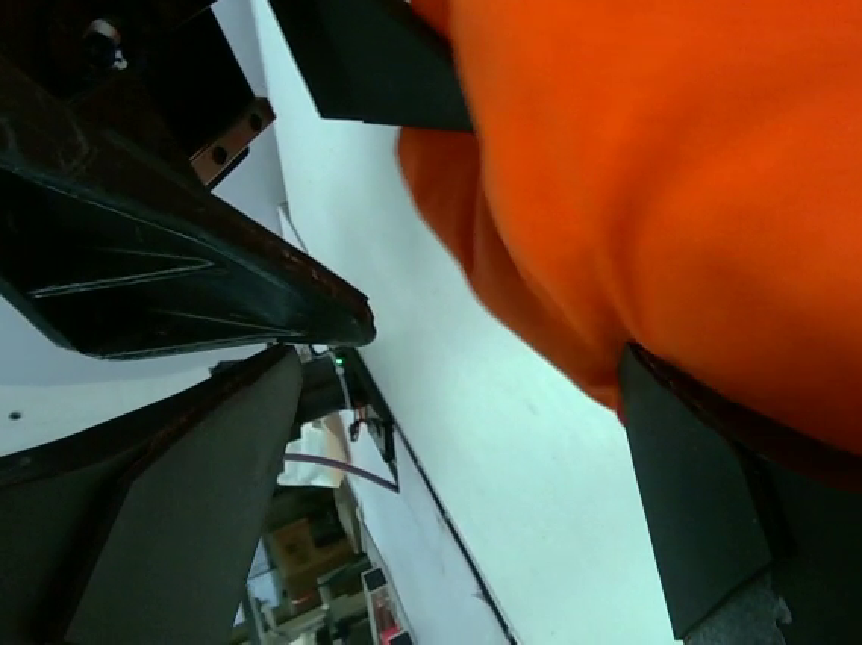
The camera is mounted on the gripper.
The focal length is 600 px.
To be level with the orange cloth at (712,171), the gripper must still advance 6 millimeters.
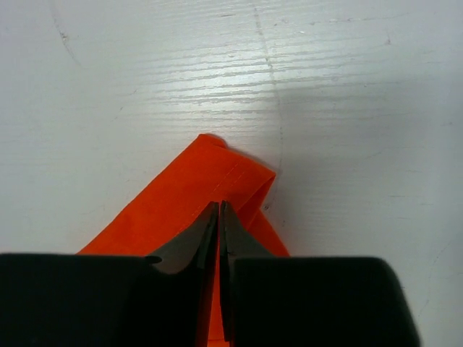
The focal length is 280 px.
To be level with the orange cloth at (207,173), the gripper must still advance 30 millimeters.
